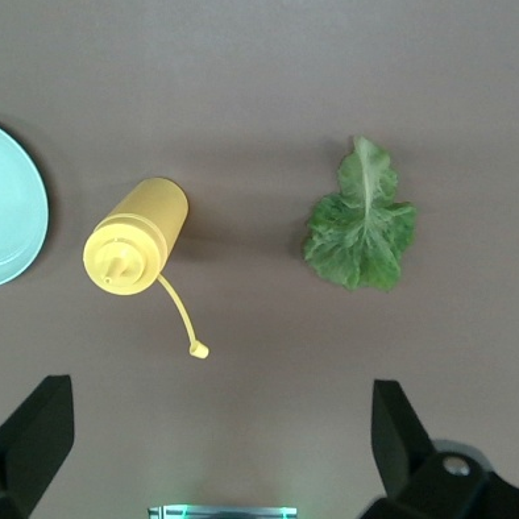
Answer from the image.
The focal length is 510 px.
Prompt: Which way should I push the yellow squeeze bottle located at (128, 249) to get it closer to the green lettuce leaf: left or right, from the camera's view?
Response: right

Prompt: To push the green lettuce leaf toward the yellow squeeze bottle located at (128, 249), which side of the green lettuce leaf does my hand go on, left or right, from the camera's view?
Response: right

